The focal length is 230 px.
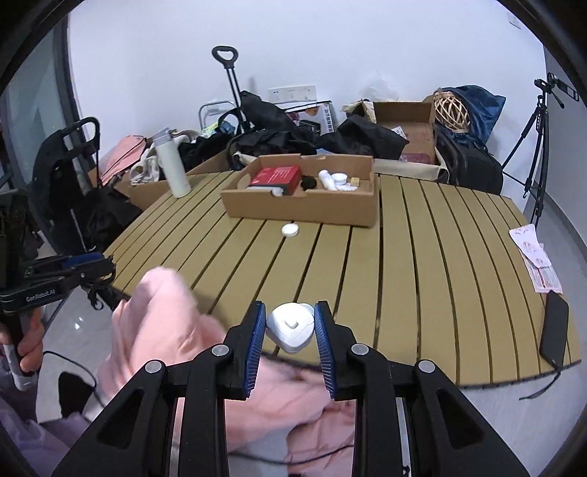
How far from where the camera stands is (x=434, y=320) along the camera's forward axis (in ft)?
0.823

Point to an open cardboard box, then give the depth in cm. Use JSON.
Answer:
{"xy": [305, 209], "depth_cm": 42.4}

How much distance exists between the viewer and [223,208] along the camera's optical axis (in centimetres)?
53.9

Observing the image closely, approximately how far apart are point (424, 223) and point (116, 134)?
208.8cm

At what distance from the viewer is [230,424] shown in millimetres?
157

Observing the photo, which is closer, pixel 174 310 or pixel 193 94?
pixel 174 310

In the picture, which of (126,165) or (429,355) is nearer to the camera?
(429,355)

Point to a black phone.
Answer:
(554,334)

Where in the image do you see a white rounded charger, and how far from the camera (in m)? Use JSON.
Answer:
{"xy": [292, 327], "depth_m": 0.115}

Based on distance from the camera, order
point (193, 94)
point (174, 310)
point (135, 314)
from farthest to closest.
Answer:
point (193, 94) > point (135, 314) > point (174, 310)

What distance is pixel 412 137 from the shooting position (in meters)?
0.620

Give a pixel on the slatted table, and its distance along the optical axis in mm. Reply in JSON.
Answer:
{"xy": [422, 275], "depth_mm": 309}

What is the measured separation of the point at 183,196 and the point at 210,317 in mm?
486

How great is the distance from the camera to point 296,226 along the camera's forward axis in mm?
422

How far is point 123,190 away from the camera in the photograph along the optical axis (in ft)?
3.464

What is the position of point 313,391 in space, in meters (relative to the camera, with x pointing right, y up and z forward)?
(0.025, -0.154, 0.209)

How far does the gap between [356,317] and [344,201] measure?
0.667ft

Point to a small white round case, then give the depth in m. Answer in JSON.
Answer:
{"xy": [290, 230], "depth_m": 0.417}

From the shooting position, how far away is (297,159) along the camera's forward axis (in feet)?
1.862

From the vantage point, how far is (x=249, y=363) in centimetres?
7.2

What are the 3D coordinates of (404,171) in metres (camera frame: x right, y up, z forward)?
(0.342, 0.231, 0.583)

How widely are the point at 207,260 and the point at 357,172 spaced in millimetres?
417

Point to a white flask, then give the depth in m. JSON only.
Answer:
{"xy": [171, 167], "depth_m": 0.579}
